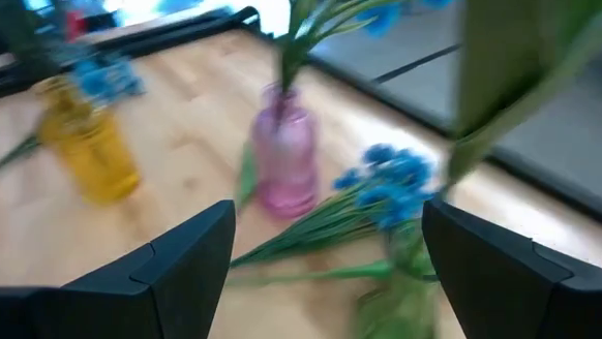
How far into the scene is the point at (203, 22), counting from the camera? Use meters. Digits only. 0.701
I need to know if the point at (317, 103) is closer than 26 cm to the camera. No
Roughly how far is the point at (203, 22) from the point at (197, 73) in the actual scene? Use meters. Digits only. 0.202
